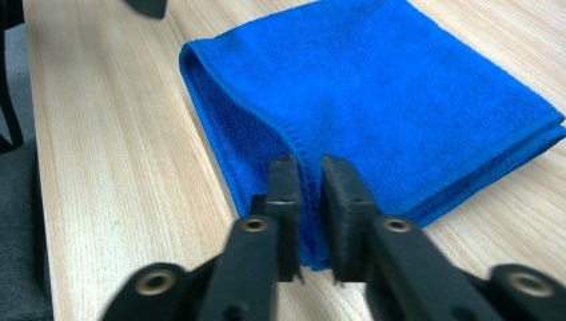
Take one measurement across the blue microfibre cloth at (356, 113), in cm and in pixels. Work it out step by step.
True size ≈ 15.1 cm
Edge pixels: (222, 169), (486, 59)
Apparent size = √((486 - 222)² + (169 - 59)²) = 286 px
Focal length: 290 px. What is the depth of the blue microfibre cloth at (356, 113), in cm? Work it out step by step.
Depth = focal length × true size / apparent size = 290 × 15.1 / 286 = 15.3 cm
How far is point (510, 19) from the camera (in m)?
0.205
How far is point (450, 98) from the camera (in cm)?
14.4
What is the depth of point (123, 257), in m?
0.145
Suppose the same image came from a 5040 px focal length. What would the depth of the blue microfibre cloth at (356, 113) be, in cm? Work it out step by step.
Depth = focal length × true size / apparent size = 5040 × 15.1 / 286 = 266.1 cm
